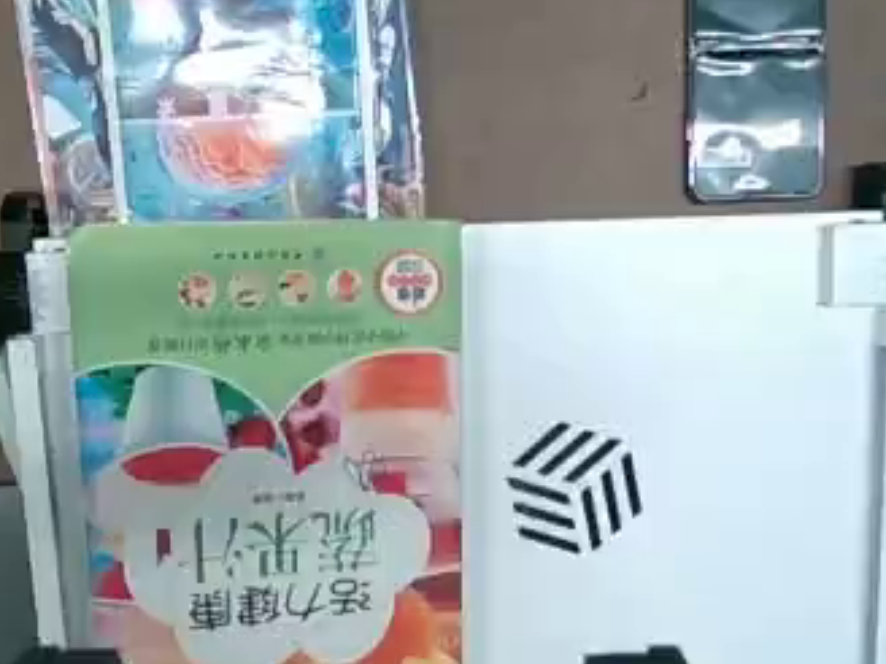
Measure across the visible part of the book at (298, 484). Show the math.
True size ≈ 16.6 cm
Edge pixels: (87, 487), (460, 482)
Size in pixels = √((460 - 87)² + (487 - 482)²) = 373 px
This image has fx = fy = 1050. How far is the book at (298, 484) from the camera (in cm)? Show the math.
Depth = focal length × true size / size in pixels = 1050 × 16.6 / 373 = 46.7 cm
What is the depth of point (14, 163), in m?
0.592
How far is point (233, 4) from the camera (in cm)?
55.2
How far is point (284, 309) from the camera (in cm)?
45.5
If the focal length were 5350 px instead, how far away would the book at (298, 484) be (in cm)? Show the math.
Depth = focal length × true size / size in pixels = 5350 × 16.6 / 373 = 238.1 cm
